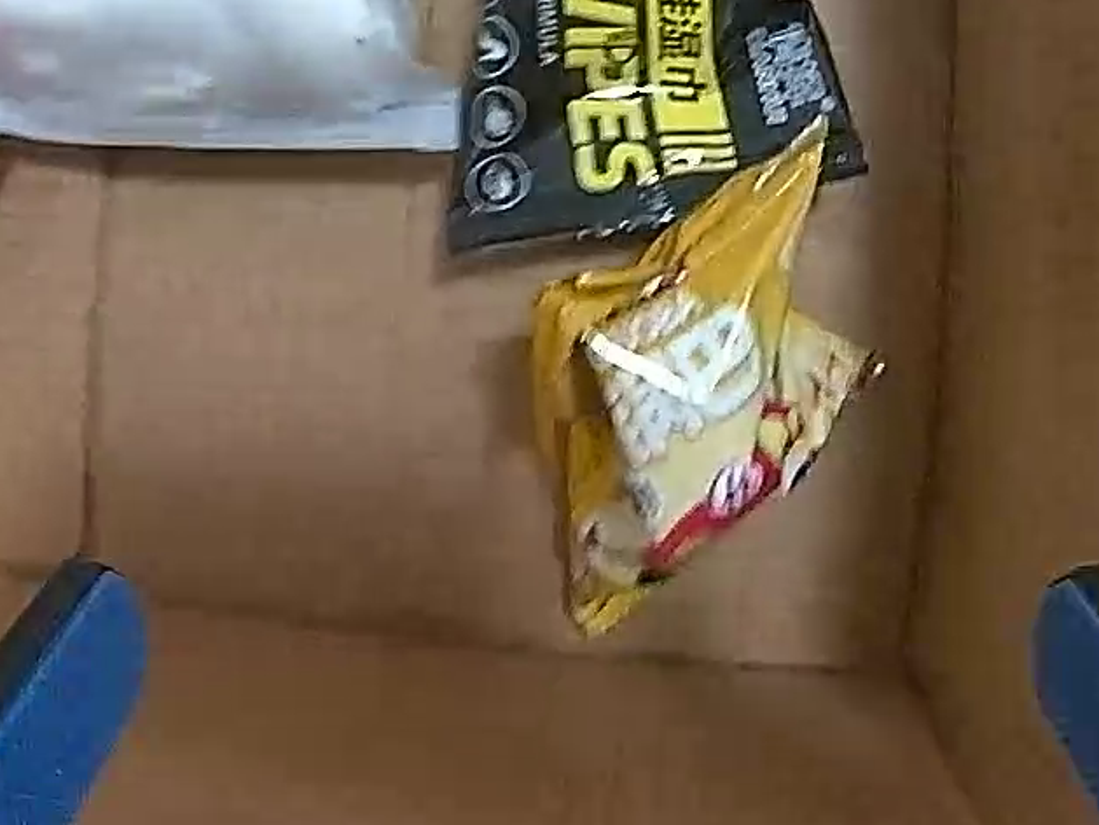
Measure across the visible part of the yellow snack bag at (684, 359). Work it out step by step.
Physical size ≈ 5.8 cm
Opposite edges: (628, 262), (768, 502)
Apparent size = √((768 − 628)² + (502 − 262)²) = 278 px
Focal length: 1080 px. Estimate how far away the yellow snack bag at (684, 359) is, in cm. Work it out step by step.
Depth = focal length × physical size ÷ apparent size = 1080 × 5.8 ÷ 278 = 22.5 cm
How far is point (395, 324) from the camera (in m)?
0.280
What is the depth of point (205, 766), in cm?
19.0
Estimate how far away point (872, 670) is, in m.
0.267
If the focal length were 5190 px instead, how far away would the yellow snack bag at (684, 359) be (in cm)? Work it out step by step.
Depth = focal length × physical size ÷ apparent size = 5190 × 5.8 ÷ 278 = 108.3 cm
